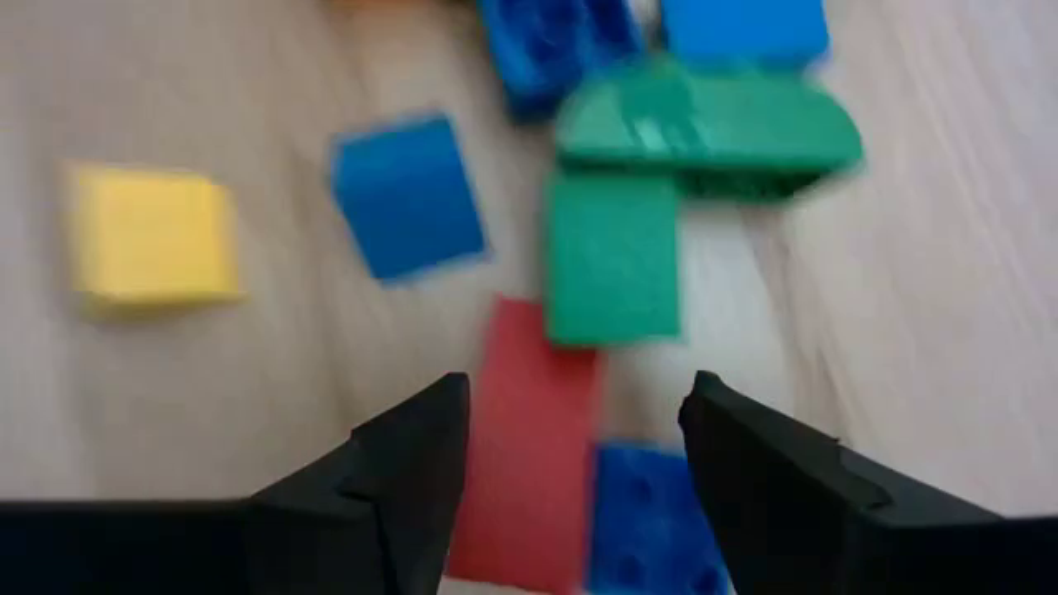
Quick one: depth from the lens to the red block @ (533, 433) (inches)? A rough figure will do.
It's roughly 4 inches from the lens.
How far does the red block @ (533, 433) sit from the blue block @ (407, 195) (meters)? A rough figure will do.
Best guess: 0.06 meters.
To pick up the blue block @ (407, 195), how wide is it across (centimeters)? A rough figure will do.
That'd be about 3 centimeters.
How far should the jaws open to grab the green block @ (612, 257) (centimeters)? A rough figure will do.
Close to 3 centimeters.
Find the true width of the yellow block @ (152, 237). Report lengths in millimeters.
Best guess: 44 millimeters.
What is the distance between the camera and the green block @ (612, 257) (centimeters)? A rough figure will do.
I'd estimate 11 centimeters.
